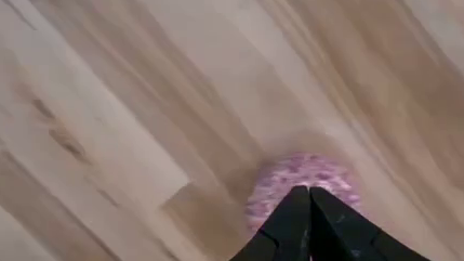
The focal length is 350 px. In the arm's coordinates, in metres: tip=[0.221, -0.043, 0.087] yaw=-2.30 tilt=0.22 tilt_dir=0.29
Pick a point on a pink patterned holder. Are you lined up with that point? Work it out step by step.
Pink patterned holder: pixel (303, 169)
Going straight down, the gripper lands at: (332, 128)
Offset right in the image ≈ -0.015 m
Offset up in the image ≈ -0.023 m
Image right, in the arm's axes = (cos(yaw), sin(yaw)) = (cos(-2.30), sin(-2.30)) = (-0.666, -0.746)
Image up, in the arm's axes = (-sin(yaw), cos(yaw)) = (0.746, -0.666)
Move = offset right × image right + offset up × image up = -0.015 × (-0.666, -0.746) + (-0.023) × (0.746, -0.666) = (-0.007, 0.027) m
Target = tip + move = (0.221, -0.043) + (-0.007, 0.027) = (0.214, -0.016) m
Length of the move = √((-0.007)² + 0.027²) = 0.028 m
Lined up (within 0.02 m)? 0.028 ≥ 0.02, so no
